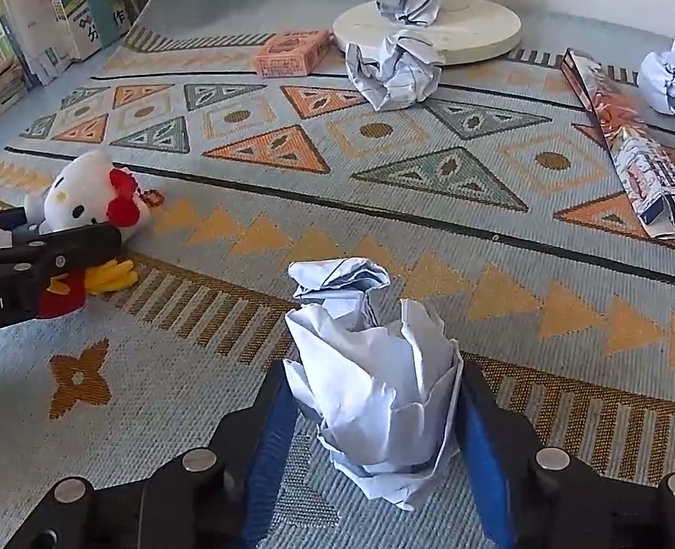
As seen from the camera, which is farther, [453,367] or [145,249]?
[145,249]

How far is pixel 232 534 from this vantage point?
2.59 inches

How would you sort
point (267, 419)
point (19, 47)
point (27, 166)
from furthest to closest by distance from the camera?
point (19, 47), point (27, 166), point (267, 419)

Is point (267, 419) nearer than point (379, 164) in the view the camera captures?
Yes

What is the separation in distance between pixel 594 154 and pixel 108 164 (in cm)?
25.7

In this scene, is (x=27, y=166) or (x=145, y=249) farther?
(x=27, y=166)

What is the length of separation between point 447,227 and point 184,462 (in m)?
0.146

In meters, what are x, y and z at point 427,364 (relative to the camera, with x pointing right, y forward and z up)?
(0.021, 0.105, -0.022)

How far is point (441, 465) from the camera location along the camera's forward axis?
0.103 m

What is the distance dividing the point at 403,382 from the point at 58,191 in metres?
0.189

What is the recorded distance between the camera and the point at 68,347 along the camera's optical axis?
178 mm

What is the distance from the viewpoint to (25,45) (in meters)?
0.421

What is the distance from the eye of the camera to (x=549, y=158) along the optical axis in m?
0.210

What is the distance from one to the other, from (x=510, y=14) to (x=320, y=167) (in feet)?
0.784

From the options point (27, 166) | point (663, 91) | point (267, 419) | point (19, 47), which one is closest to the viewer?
point (267, 419)

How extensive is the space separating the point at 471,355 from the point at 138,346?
13.1 centimetres

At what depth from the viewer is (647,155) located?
17.7 cm

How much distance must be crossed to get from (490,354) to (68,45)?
639 millimetres

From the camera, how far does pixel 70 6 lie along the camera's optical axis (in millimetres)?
434

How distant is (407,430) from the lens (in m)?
0.099

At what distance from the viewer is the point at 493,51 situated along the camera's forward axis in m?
0.280

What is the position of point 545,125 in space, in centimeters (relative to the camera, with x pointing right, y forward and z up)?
(11.9, 22.9, 8.6)

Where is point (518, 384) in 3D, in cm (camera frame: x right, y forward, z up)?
(6.0, 13.8, -3.7)
